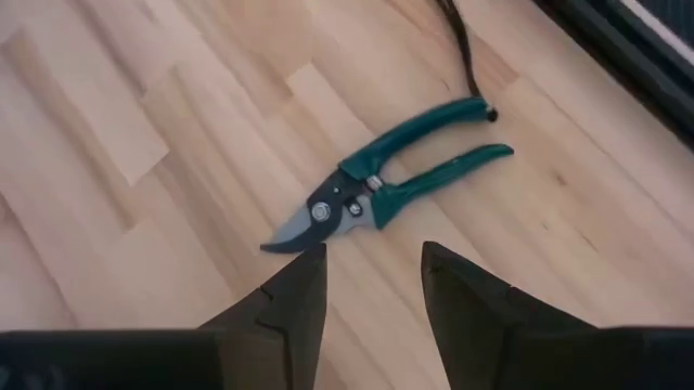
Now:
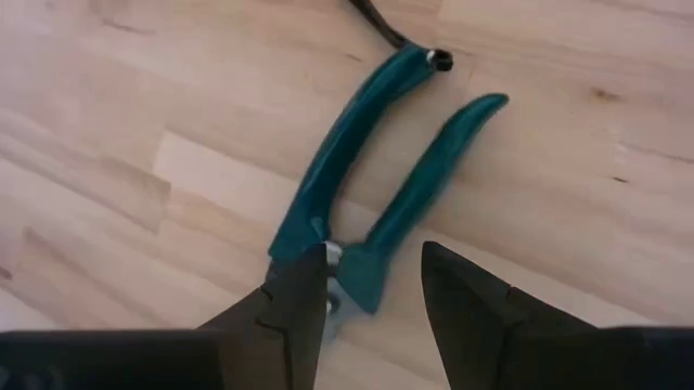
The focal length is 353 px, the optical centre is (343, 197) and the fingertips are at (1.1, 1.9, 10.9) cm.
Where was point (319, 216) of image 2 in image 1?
[379, 158]
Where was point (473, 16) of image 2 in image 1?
[520, 102]
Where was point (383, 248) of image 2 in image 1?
[402, 198]
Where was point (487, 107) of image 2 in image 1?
[501, 151]
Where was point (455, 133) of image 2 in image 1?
[477, 156]
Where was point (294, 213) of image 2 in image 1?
[366, 151]
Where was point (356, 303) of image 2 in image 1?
[372, 219]
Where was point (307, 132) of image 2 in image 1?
[395, 110]
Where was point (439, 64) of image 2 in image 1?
[490, 116]
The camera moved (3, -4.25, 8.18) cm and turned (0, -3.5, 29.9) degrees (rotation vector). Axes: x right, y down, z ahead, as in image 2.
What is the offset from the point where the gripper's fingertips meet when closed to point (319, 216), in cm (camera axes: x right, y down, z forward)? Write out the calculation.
In image 1: (379, 158)
Lens distortion: small
Corrected for the turn = (379, 158) rotated by (0, 3.5, -29.9) degrees = (375, 139)
Parallax in y = 139 - 216 = -77 px
Pixels from centre = 139 - 197 = -58 px
Depth = (focal length × move down - pixels from centre × move ahead) / parallax = (353 × (-4.25) - (-58) × 8.18) / (-77) = (-1500.25 - (-474.44)) / (-77) = -1025.81 / (-77) = 13.3 cm
Right of the camera = (x - centre x) × depth / focal length = (319 - 343) × 13.3 / 353 = -0.9 cm
Down from the camera = (y - centre y) × depth / focal length = (216 - 197) × 13.3 / 353 = 0.7 cm
Offset = (right, down, depth) - fingertips = (-0.9, 0.7, 13.3) - (1.1, 1.9, 10.9) = (-2.0, -1.2, 2.4) cm
Between the fingers? no
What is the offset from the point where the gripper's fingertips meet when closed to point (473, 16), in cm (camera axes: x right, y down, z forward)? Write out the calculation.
In image 1: (520, 102)
Lens distortion: small
Corrected for the turn = (520, 102) rotated by (0, 3.5, -29.9) degrees = (473, 16)
Parallax in x = 473 - 473 = 0 px, too small to triangulate
Estimated depth ≈ 13.0 cm
Right of the camera = (x - centre x) × depth / focal length = (473 - 343) × 13.0 / 353 = 4.8 cm
Down from the camera = (y - centre y) × depth / focal length = (16 - 197) × 13.0 / 353 = -6.7 cm
Offset = (right, down, depth) - fingertips = (4.8, -6.7, 13.0) - (1.1, 1.9, 10.9) = (3.7, -8.6, 2.1) cm
Between the fingers? no
